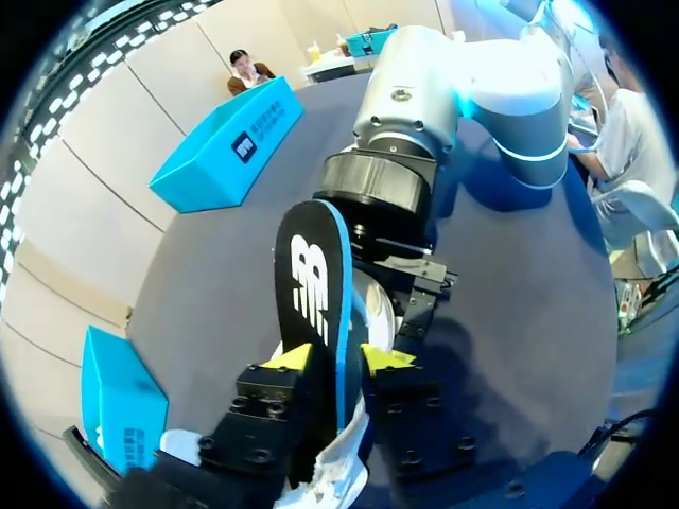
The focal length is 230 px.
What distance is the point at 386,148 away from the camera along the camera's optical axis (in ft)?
0.514

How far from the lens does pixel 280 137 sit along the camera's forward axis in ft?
1.585

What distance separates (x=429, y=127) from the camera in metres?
0.137

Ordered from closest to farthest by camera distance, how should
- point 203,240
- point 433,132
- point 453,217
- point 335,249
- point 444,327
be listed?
point 335,249 → point 433,132 → point 444,327 → point 453,217 → point 203,240

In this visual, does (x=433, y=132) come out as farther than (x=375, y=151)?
No

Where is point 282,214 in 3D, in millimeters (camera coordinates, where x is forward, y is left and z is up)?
(351, 89, 73)

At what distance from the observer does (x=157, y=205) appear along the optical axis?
152.1cm

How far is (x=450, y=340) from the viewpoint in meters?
0.189

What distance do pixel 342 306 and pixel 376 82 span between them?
190 millimetres

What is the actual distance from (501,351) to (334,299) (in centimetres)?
18.5

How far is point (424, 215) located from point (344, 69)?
69.00 inches

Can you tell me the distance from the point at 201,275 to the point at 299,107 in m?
0.510

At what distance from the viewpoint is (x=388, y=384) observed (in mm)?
77

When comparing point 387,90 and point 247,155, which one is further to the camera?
point 247,155

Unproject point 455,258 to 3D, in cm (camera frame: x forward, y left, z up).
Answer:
(22.5, -13.0, 0.2)

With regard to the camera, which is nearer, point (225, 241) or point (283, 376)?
point (283, 376)

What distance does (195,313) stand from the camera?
323 millimetres

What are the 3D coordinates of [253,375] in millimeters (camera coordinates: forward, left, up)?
(80, 36, -49)

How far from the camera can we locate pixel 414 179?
0.106m

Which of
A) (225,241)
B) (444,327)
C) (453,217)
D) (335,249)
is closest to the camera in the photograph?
(335,249)

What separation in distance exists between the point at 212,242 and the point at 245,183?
0.445 feet

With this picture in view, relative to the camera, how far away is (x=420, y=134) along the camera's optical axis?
14.3 cm

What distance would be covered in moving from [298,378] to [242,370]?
8.59 inches
